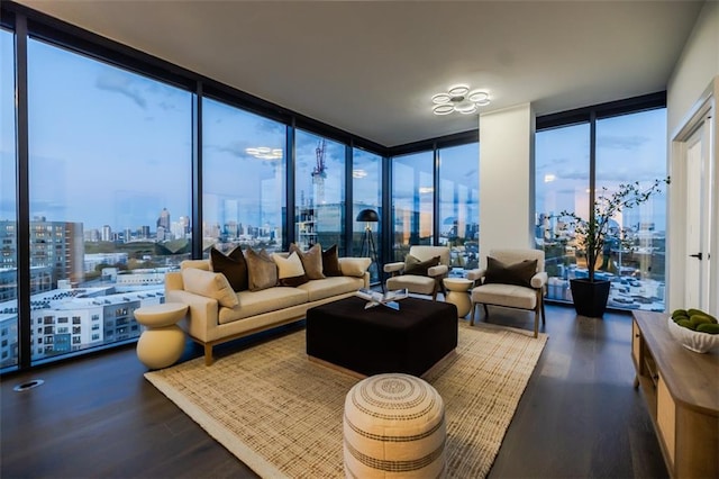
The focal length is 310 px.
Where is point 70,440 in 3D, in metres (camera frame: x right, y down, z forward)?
(-1.58, 1.09, 1.68)

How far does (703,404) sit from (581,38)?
9.80ft

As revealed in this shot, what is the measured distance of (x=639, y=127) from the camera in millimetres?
4086

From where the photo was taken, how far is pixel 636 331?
7.39ft

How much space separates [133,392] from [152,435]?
62 centimetres

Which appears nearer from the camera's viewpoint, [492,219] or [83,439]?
[83,439]

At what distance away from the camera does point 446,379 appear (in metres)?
2.37

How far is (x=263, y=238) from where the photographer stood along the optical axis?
4.39 meters

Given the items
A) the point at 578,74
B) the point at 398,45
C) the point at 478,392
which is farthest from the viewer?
the point at 578,74

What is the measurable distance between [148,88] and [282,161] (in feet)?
5.85

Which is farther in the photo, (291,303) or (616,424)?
(291,303)

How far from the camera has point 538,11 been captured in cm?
243

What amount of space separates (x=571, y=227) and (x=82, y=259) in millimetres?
5927

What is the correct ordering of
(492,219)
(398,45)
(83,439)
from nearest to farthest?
(83,439) → (398,45) → (492,219)

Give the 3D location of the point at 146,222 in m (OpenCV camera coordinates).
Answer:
(-2.26, -0.18, 3.28)

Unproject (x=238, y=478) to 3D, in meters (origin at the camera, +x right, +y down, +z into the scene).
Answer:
(-0.56, 1.11, 1.44)

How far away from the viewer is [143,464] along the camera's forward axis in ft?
4.98

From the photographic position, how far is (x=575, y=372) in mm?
2463

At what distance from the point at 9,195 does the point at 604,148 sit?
21.4 ft

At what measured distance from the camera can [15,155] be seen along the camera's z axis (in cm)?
248

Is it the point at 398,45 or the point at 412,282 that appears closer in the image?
the point at 398,45

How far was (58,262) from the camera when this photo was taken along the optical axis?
9.01ft

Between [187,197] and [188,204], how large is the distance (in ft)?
0.26
